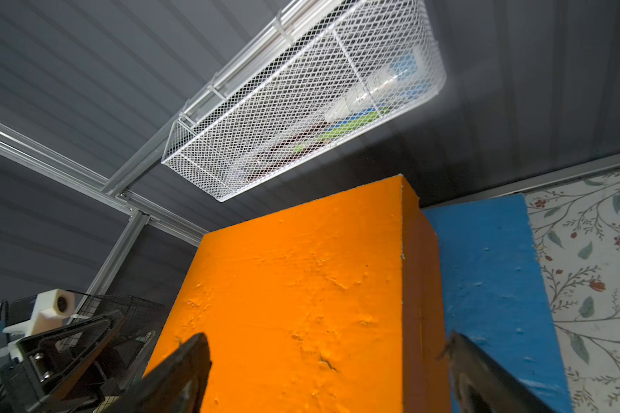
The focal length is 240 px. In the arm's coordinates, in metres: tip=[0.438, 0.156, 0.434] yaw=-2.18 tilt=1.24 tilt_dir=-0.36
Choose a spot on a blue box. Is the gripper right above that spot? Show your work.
Blue box: pixel (489, 267)
Where the gripper would land: (403, 374)
Offset right in the picture ≈ 0.063 m
Offset up in the picture ≈ 0.091 m
Picture right, in the arm's axes = (cos(yaw), sin(yaw)) = (cos(-2.18), sin(-2.18)) = (-0.572, -0.820)
Picture up, in the arm's axes = (-sin(yaw), cos(yaw)) = (0.820, -0.572)
Move = offset right × picture right + offset up × picture up = 0.063 × (-0.572, -0.820) + 0.091 × (0.820, -0.572) = (0.039, -0.104) m
New position = tip + move = (0.438, 0.156) + (0.039, -0.104) = (0.477, 0.052) m
Distance to move = √(0.039² + (-0.104)²) = 0.111 m
Lined up (within 0.02 m)? 0.111 ≥ 0.02, so no
